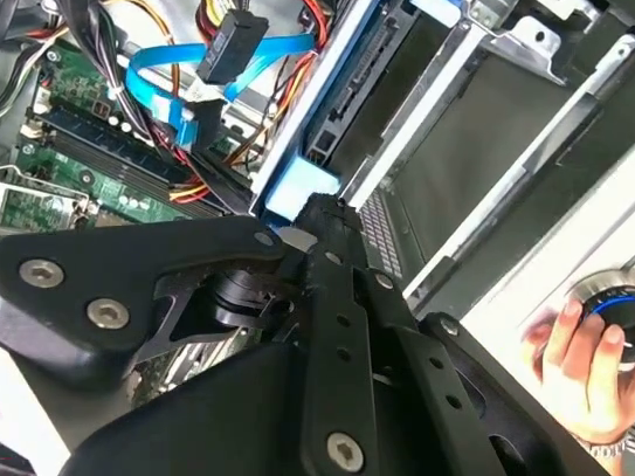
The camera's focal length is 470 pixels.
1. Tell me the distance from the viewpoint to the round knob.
That's 37.0 centimetres.
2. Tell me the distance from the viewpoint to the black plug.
That's 13.8 centimetres.
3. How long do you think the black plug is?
It's 2.4 centimetres long.
